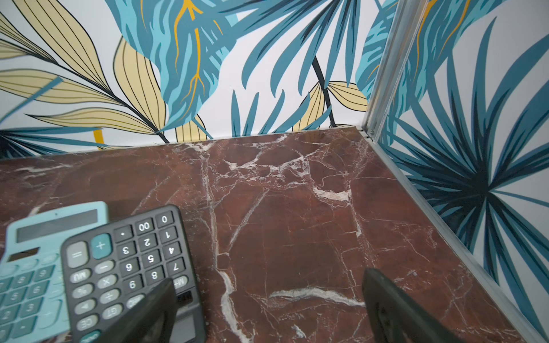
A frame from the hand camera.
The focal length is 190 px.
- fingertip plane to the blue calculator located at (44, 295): 7.3 centimetres
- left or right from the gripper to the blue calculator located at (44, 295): Left
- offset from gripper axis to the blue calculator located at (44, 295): 26.3 centimetres left, 13.6 centimetres down
